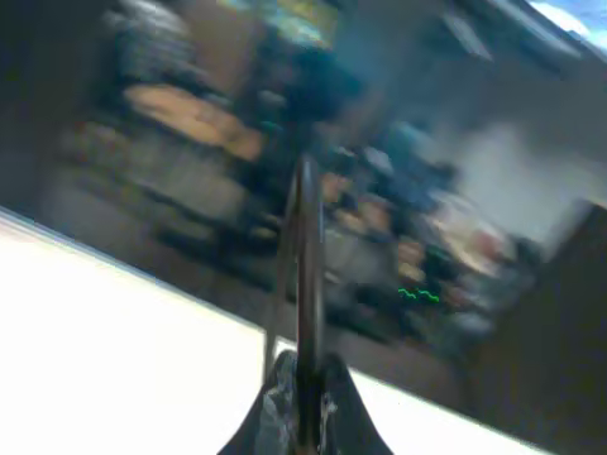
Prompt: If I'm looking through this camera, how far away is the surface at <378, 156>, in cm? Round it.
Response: around 241 cm

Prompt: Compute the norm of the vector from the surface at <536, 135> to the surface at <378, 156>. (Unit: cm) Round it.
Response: around 110 cm

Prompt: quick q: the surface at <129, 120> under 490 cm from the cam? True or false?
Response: true

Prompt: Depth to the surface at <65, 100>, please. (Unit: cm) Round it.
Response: around 196 cm

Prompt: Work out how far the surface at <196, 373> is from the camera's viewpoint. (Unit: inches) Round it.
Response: around 27 in

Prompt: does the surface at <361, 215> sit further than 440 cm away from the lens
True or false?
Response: false

